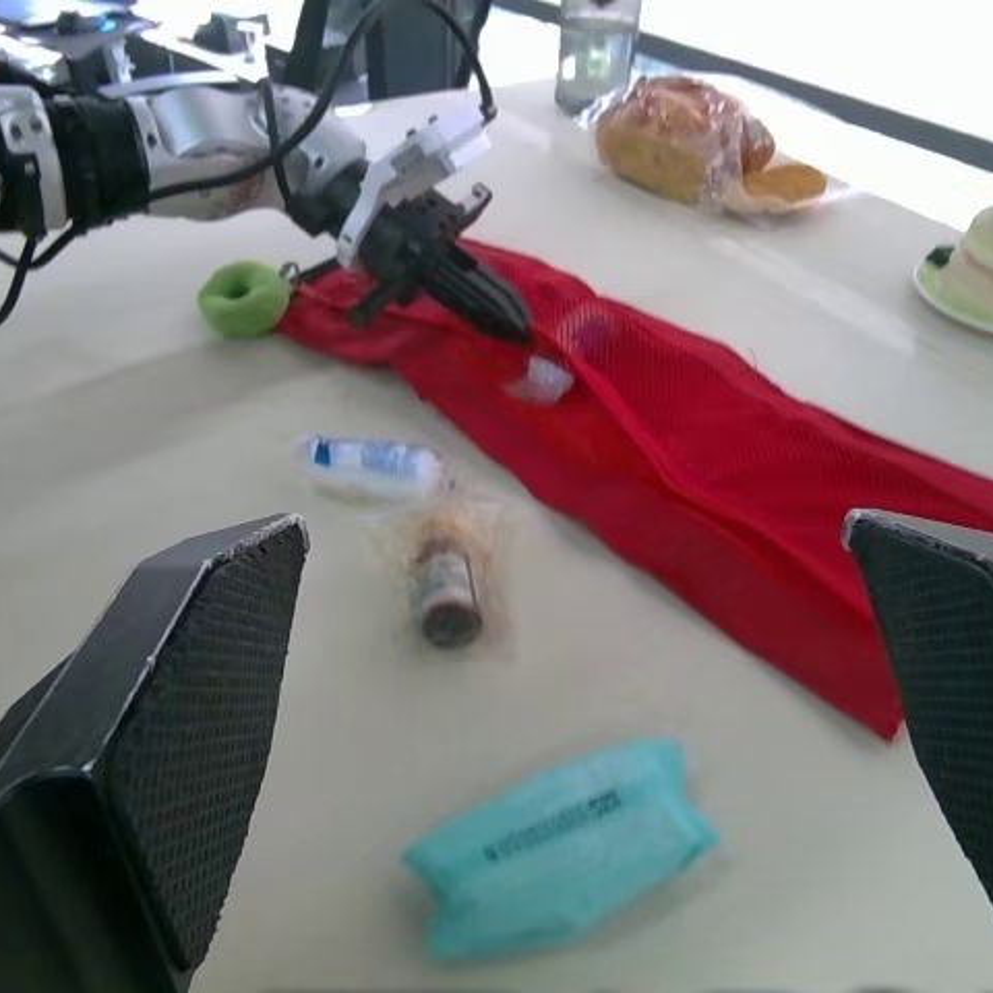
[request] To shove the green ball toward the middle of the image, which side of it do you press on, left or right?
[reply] left
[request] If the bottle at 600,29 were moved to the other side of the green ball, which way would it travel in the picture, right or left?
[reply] left
